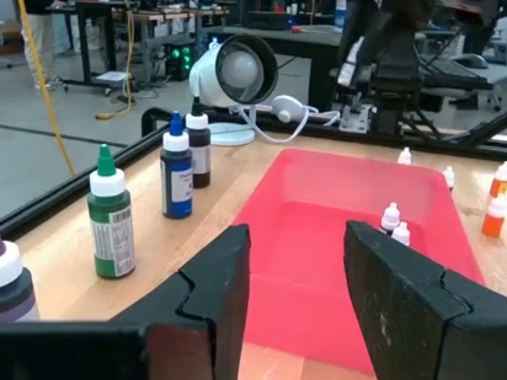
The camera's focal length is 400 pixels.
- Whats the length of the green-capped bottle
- 11.6 centimetres
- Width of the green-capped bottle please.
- 3.2 centimetres
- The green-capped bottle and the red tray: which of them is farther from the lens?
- the red tray
